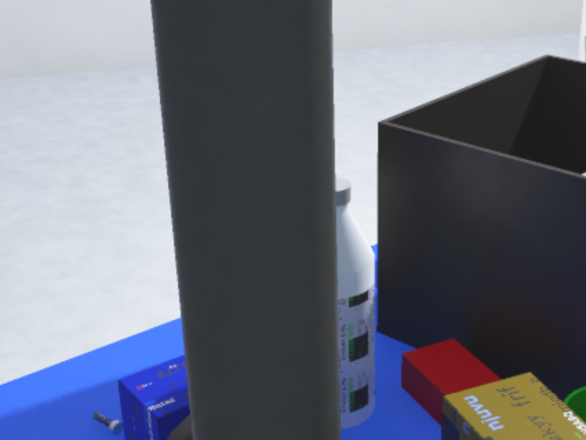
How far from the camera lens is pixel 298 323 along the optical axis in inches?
20.25

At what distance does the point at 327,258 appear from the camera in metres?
0.517

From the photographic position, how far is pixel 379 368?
0.944m

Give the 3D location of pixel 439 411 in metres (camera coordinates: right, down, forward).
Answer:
(0.124, 0.164, 0.855)

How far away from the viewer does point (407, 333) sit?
3.199 ft

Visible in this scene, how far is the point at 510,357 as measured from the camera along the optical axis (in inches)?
35.18

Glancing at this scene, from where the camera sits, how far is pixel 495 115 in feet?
3.450

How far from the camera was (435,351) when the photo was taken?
2.953 feet

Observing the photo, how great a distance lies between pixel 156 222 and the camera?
2739 mm

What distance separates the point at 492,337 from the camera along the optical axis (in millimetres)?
900

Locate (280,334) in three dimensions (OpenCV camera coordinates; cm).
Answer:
(-0.6, 5.8, 51.1)
